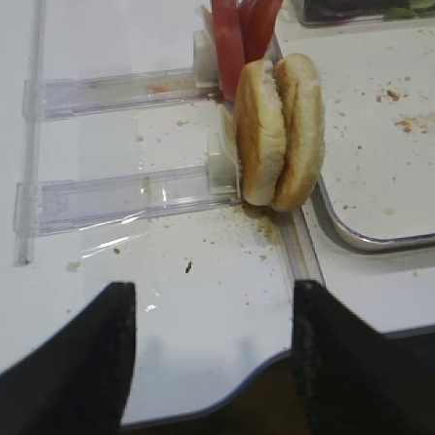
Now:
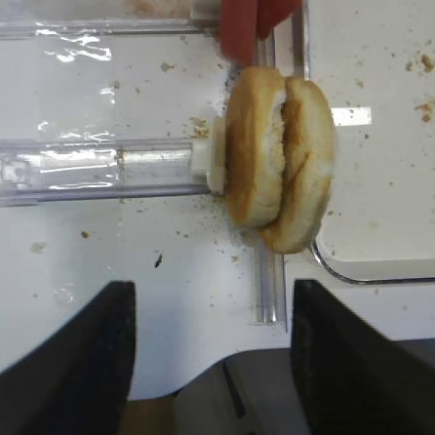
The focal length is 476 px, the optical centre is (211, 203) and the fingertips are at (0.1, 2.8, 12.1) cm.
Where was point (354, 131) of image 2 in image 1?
[347, 145]
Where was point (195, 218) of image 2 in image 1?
[219, 227]
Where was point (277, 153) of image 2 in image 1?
[273, 95]
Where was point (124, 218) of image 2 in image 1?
[153, 234]
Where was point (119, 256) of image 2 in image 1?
[150, 266]
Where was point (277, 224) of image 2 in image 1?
[285, 172]
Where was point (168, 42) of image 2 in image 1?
[180, 108]
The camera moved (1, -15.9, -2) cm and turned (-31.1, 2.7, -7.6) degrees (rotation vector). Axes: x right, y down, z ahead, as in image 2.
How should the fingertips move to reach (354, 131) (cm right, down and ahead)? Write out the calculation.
In image 1: (347, 145)
Lens distortion: small
With the camera's turn undone = (347, 145) rotated by (31.1, -2.7, 7.6) degrees = (380, -141)
Parallax in y = -141 - 131 = -272 px
Pixels from centre = -141 - 203 = -344 px
Depth = (focal length * move down - pixels from centre * move ahead) / parallax = (476 * (-15.9) - (-344) * (-2)) / (-272) = (-7568.4 - 688) / (-272) = -8256.4 / (-272) = 30.4 cm
Right of the camera = (x - centre x) * depth / focal length = (354 - 211) * 30.4 / 476 = 9.1 cm
Down from the camera = (y - centre y) * depth / focal length = (131 - 203) * 30.4 / 476 = -4.6 cm
Offset = (right, down, depth) - fingertips = (9.1, -4.6, 30.4) - (0.1, 2.8, 12.1) = (9.0, -7.4, 18.3) cm
Would the fingertips close on that exact spot? no
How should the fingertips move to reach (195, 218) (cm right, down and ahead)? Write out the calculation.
In image 1: (219, 227)
Lens distortion: small
With the camera's turn undone = (219, 227) rotated by (31.1, -2.7, 7.6) degrees = (211, -52)
Parallax in y = -52 - 218 = -270 px
Pixels from centre = -52 - 203 = -255 px
Depth = (focal length * move down - pixels from centre * move ahead) / parallax = (476 * (-15.9) - (-255) * (-2)) / (-270) = (-7568.4 - 510) / (-270) = -8078.4 / (-270) = 29.9 cm
Right of the camera = (x - centre x) * depth / focal length = (195 - 211) * 29.9 / 476 = -1.0 cm
Down from the camera = (y - centre y) * depth / focal length = (218 - 203) * 29.9 / 476 = 0.9 cm
Offset = (right, down, depth) - fingertips = (-1.0, 0.9, 29.9) - (0.1, 2.8, 12.1) = (-1.1, -1.9, 17.8) cm
Would the fingertips close on that exact spot? no
